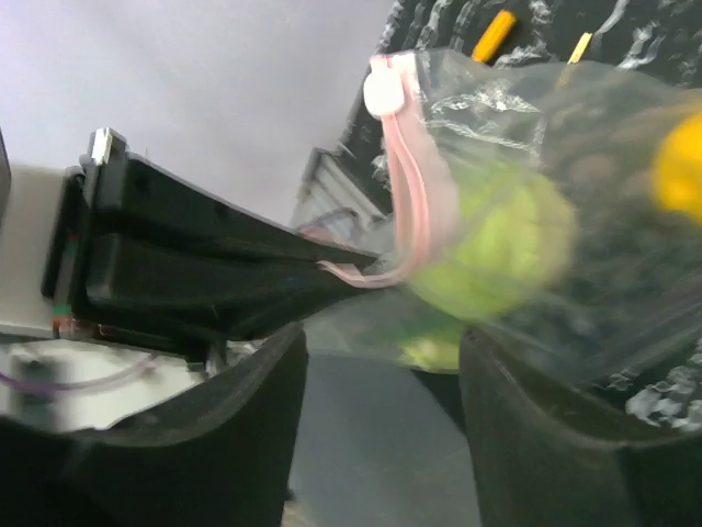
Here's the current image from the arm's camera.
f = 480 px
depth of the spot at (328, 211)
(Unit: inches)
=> 32.8 inches
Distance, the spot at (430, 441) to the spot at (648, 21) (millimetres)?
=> 496 millimetres
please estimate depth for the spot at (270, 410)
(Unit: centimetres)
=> 10.4 centimetres
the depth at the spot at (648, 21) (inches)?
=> 14.4 inches
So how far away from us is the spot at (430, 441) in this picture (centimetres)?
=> 58.8 centimetres
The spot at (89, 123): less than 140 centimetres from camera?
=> Yes
